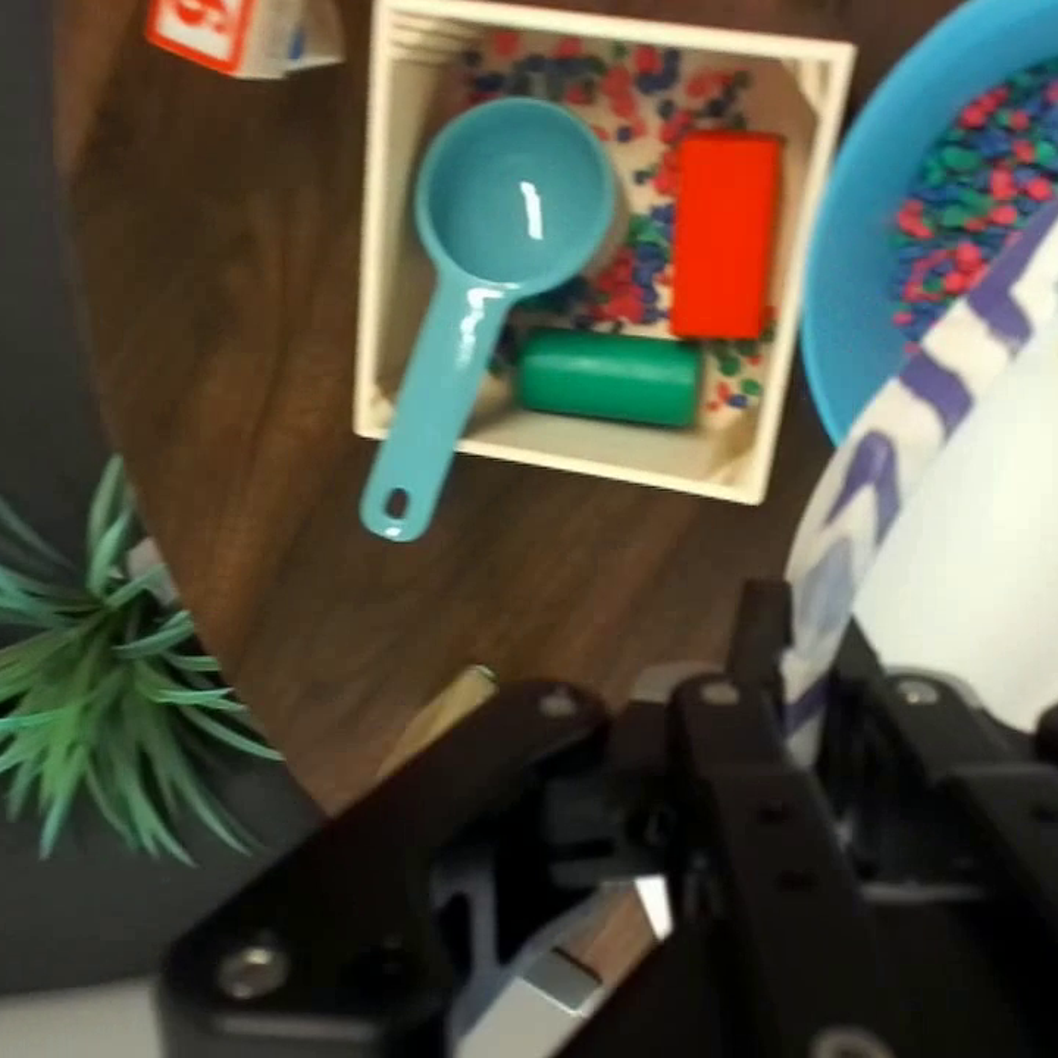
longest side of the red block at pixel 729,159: 6.2 cm
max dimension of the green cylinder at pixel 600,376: 6.3 cm
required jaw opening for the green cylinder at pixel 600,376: 2.8 cm
